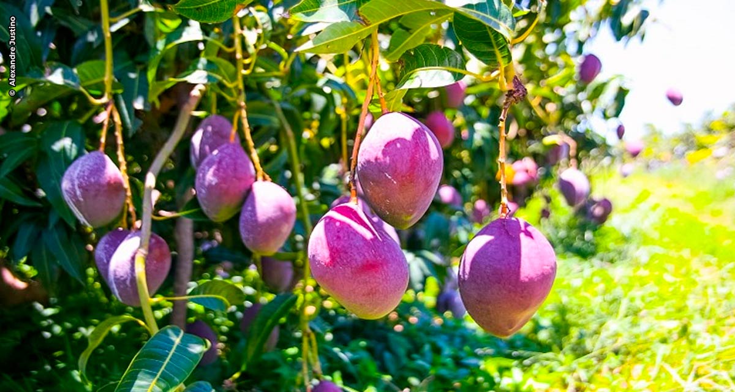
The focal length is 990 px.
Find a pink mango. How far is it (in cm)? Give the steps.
Location: (506, 275)
Endpoints: (490, 332), (521, 219)
Size in pixels = sqrt((521 - 490)^2 + (332 - 219)^2) = 117 px
Physical size: about 10.8 cm
Depth = focal length * physical size / size in pixels = 990 * 10.8 / 117 = 91.4 cm
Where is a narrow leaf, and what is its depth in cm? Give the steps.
Location: (337, 38)
Endpoints: (296, 51), (376, 26)
Size in pixels = sqrt((376 - 296)^2 + (51 - 26)^2) = 84 px
Physical size: about 7.5 cm
Depth = focal length * physical size / size in pixels = 990 * 7.5 / 84 = 88.4 cm
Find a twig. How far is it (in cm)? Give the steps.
Location: (148, 201)
Endpoints: (148, 327), (197, 84)
Size in pixels = sqrt((197 - 148)^2 + (327 - 84)^2) = 248 px
Physical size: about 30.8 cm
Depth = focal length * physical size / size in pixels = 990 * 30.8 / 248 = 123.0 cm
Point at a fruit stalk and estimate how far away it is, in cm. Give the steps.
Location: (308, 233)
Endpoints: (275, 100), (310, 389)
Size in pixels = sqrt((310 - 275)^2 + (389 - 100)^2) = 291 px
Physical size: about 42.3 cm
Depth = focal length * physical size / size in pixels = 990 * 42.3 / 291 = 143.9 cm
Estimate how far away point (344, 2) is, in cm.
88.8
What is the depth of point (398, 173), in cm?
88.2
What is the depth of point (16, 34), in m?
1.326
